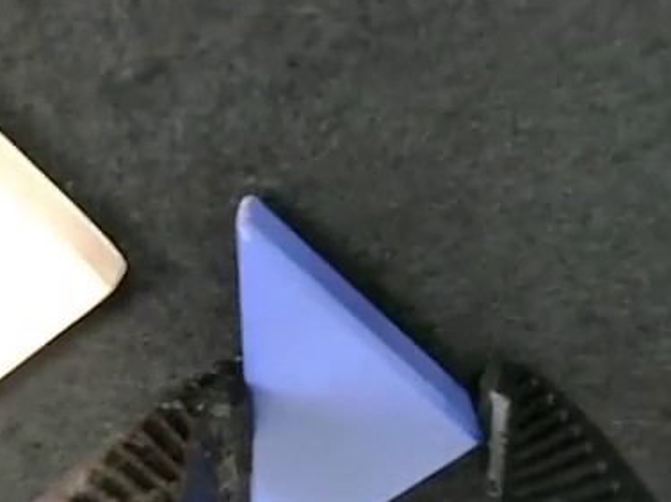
how far is the spot at pixel (228, 404) from the triangle @ (326, 404) in real life
Measure in mm.
16 mm.
depth of the spot at pixel (228, 404)
[A] 318 mm [B] 114 mm [C] 68 mm [D] 190 mm
B
Depth to the triangle @ (326, 404), please.
[A] 234 mm [B] 454 mm [C] 121 mm
C
is the camera less than 240 mm away from the spot at pixel (308, 216)
[A] No [B] Yes
B
Camera-to-spot at pixel (426, 371) range?
[A] 120 mm [B] 84 mm
A
is the camera less than 70 mm away from the spot at pixel (159, 289)
[A] No [B] Yes
A
